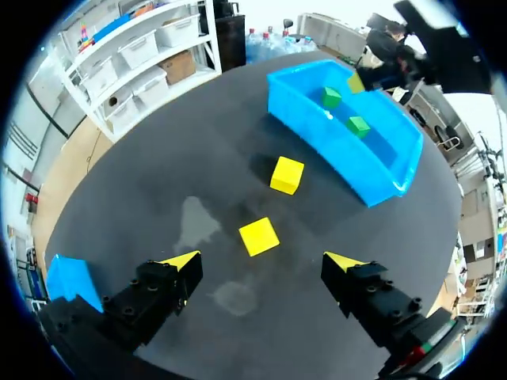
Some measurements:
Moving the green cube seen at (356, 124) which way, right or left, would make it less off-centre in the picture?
Left

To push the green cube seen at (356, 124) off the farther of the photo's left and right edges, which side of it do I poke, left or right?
Right

